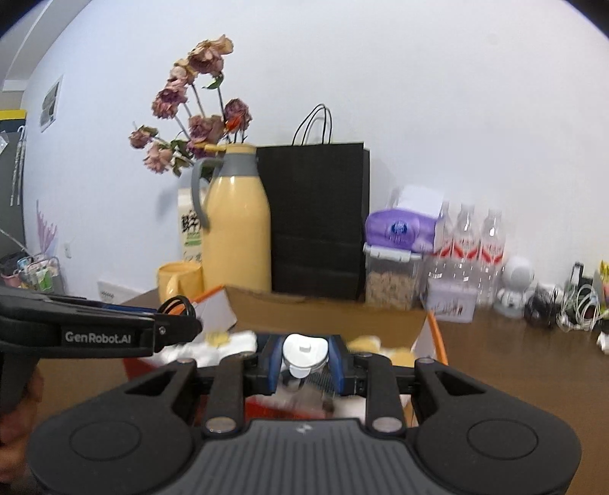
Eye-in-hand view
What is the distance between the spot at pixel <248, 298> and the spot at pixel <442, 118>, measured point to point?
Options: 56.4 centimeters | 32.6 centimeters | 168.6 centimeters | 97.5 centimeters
56.4 centimeters
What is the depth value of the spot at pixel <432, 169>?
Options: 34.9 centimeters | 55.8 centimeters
55.8 centimeters
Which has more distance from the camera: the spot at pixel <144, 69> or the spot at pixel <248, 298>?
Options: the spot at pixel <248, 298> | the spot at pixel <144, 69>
the spot at pixel <144, 69>
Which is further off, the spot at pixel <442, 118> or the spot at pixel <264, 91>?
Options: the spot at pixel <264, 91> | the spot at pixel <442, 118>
the spot at pixel <264, 91>
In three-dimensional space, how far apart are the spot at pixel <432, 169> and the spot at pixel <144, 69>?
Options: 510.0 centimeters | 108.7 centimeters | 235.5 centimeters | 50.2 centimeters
108.7 centimeters
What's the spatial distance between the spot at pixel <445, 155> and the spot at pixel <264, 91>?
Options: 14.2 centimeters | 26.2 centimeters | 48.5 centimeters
48.5 centimeters
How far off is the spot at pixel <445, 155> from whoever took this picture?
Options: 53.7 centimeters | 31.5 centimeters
53.7 centimeters
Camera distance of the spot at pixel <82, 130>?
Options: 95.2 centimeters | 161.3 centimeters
95.2 centimeters
